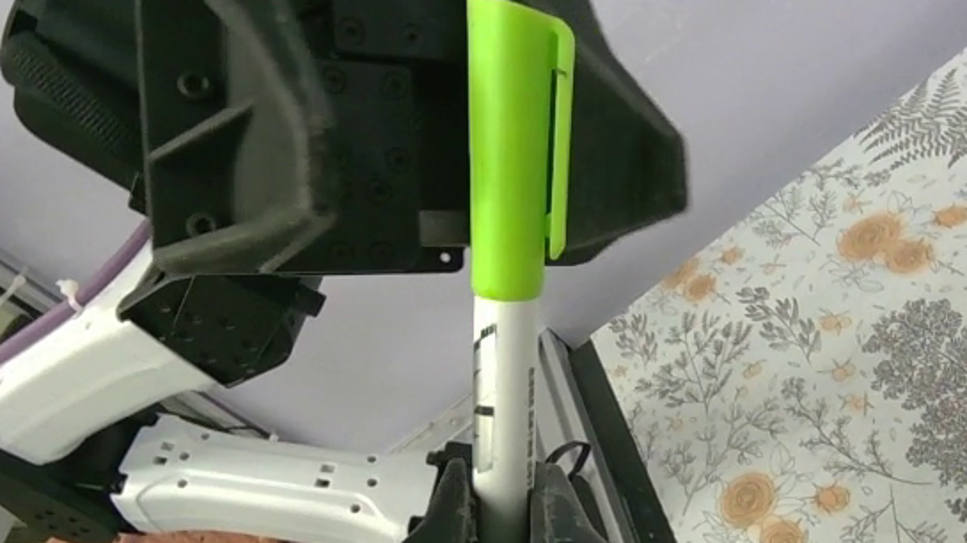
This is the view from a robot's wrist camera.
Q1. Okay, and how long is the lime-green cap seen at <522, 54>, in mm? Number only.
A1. 38

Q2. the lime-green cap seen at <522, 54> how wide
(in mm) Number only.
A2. 14

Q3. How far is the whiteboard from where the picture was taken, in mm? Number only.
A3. 632

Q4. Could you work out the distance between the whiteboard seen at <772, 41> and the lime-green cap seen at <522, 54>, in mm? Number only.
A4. 622

